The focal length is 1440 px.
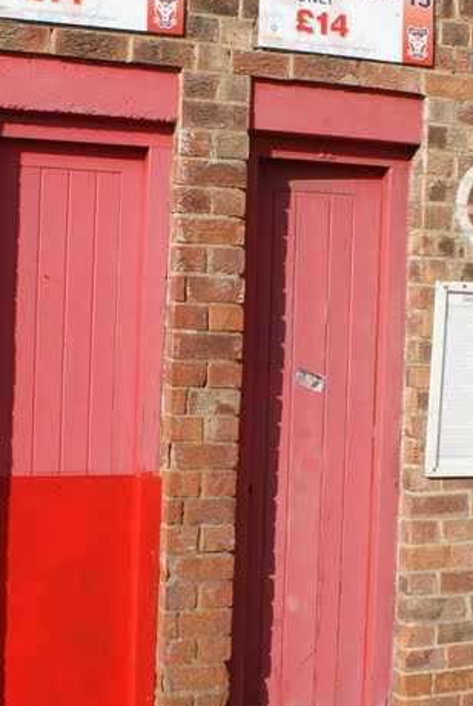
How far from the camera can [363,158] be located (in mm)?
5953

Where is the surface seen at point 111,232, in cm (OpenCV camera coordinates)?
(-48, -46, 548)

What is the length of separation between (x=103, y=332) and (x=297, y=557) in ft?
4.20

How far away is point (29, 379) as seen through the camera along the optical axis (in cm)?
538

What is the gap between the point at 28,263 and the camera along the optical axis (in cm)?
536

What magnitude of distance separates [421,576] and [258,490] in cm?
79

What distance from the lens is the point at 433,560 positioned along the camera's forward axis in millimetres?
6041

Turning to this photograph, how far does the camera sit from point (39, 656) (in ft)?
18.0

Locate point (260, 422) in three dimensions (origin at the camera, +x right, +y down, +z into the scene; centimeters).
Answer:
(10, 28, 584)

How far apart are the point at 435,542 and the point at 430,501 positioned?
0.18 meters

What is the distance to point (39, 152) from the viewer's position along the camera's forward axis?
5364mm

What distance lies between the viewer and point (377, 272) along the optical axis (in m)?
6.03

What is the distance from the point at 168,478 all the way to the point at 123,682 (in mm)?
844

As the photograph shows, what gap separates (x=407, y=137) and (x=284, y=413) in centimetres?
125

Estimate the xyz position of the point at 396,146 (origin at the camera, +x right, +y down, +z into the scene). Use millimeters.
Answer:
(669, -862, 5981)

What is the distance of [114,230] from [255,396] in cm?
91

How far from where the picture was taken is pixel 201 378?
5.51 m

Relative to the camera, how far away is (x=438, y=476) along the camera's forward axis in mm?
6019
